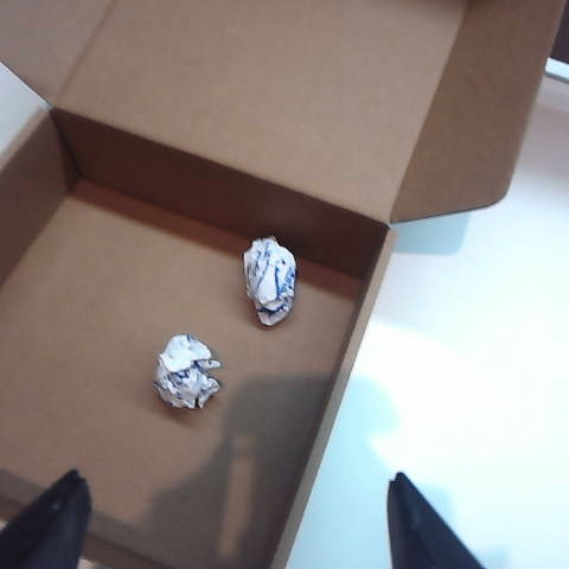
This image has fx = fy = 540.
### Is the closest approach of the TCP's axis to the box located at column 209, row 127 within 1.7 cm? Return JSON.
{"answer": false}

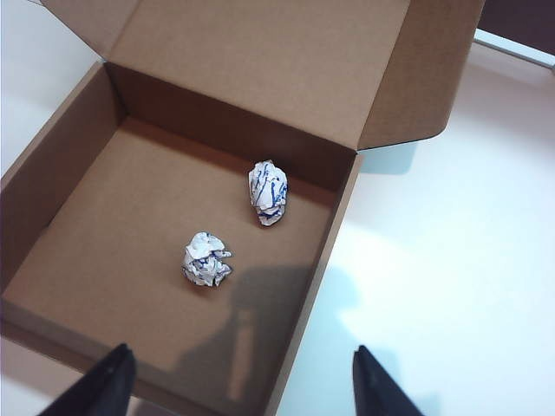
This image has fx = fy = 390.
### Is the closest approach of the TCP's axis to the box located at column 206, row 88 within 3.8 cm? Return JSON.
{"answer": false}

